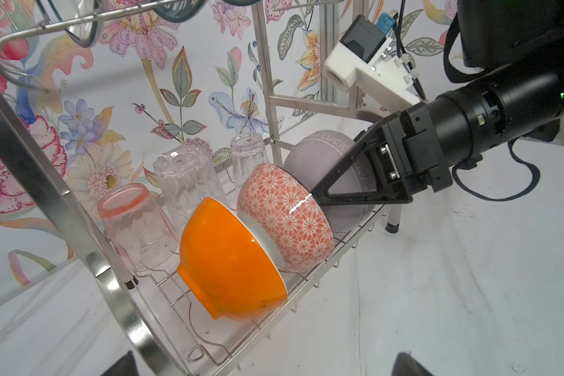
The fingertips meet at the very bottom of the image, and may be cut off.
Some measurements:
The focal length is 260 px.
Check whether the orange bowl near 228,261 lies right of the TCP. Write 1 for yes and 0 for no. 0
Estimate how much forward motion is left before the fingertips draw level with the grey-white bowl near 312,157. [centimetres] 20.4
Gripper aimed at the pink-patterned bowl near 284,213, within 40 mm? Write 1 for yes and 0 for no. 1
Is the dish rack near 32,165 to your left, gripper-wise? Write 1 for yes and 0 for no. 1
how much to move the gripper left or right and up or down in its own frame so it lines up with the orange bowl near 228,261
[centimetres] left by 2.8, down by 3.3
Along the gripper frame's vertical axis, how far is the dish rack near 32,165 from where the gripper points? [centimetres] up by 5.2
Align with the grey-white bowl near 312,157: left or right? right
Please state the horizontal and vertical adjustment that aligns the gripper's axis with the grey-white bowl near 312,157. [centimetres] right by 5.1, up by 2.3
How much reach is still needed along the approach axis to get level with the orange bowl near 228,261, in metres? 0.112
